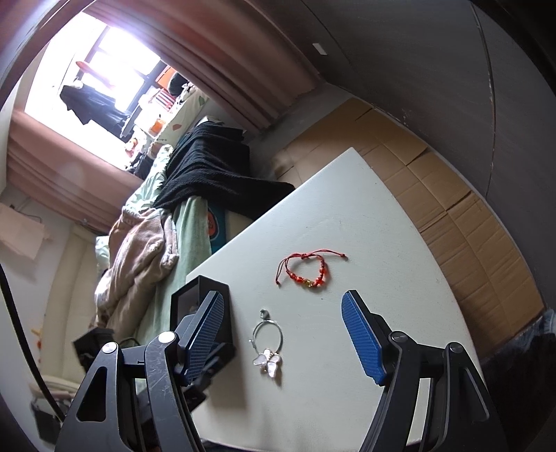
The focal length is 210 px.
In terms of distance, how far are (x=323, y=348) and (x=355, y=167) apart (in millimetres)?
225

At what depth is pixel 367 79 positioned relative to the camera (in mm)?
686

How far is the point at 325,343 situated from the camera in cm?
20.4

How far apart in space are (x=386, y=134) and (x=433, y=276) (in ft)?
2.830

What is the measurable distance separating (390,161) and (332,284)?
2.358 ft

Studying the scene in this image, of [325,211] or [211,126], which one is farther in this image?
[211,126]

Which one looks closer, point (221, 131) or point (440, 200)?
point (440, 200)

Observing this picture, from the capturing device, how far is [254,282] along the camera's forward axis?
311 mm

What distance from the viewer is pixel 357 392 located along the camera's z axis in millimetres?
157

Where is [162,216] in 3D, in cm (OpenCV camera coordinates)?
(-42.1, -8.3, 67.5)

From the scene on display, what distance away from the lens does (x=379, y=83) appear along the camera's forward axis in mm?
630

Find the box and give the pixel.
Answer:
(223, 316)

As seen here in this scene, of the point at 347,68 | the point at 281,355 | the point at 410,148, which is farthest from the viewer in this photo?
the point at 347,68

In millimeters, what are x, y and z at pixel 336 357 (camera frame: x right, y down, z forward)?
(56, 120, 189)

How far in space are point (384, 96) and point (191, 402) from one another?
1.059 metres

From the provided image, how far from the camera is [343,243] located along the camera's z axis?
23.8 centimetres

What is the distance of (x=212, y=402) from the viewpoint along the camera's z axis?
0.260 meters

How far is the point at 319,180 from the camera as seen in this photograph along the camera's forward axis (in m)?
0.300

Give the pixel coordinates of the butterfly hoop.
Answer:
[267,347]

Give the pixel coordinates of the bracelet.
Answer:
[307,271]
